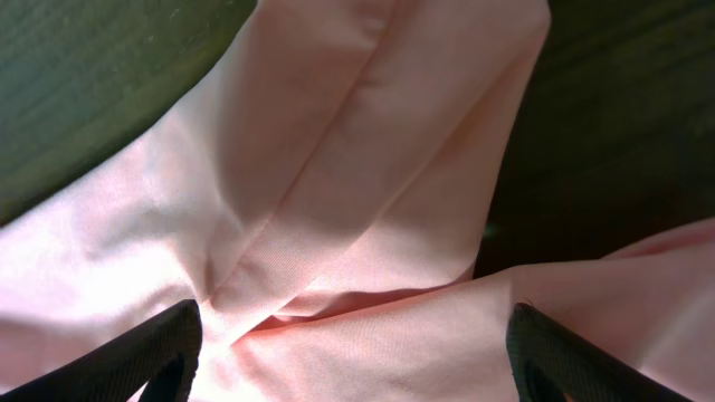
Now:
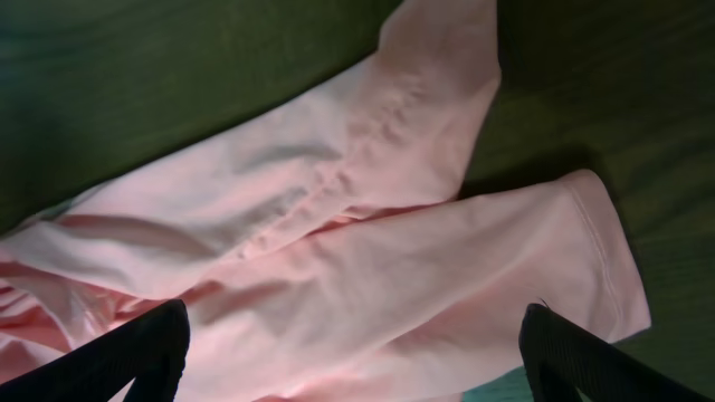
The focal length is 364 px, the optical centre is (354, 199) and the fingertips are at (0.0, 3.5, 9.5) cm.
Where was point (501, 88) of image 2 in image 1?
[549, 39]
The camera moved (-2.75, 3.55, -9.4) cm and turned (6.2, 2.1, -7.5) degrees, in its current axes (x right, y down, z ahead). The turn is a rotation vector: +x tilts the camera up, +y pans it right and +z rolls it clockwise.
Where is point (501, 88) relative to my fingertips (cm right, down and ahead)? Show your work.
In image 1: (549, 39)
Lens distortion: small
With the camera's turn undone = (549, 39) rotated by (-6.2, -2.1, 7.5) degrees = (541, 111)
Disparity in x = 541 - 501 = 40 px
Pixels from centre = 541 - 354 = 187 px
Depth = (focal length × move right - pixels from centre × move ahead) / disparity = (364 × (-2.75) - 187 × (-9.4)) / 40 = (-1001 - (-1757.8)) / 40 = 756.8 / 40 = 18.9 cm
Right of the camera = (x - centre x) × depth / focal length = (501 - 354) × 18.9 / 364 = 7.6 cm
Down from the camera = (y - centre y) × depth / focal length = (88 - 199) × 18.9 / 364 = -5.8 cm
From the fingertips = (right, down, depth) - fingertips = (7.6, -5.8, 18.9) - (0.0, 3.5, 9.5) = (7.6, -9.3, 9.4) cm
Between the fingers? no
